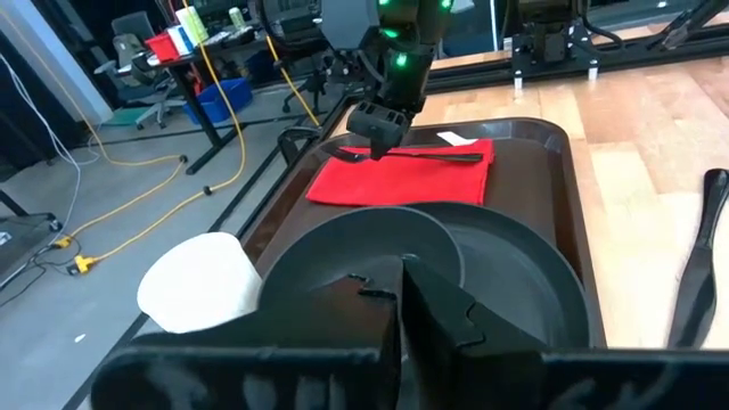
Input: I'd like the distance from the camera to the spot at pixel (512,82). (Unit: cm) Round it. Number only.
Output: 61
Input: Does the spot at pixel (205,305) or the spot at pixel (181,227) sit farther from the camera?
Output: spot at pixel (181,227)
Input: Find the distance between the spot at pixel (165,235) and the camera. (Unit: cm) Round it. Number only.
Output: 215
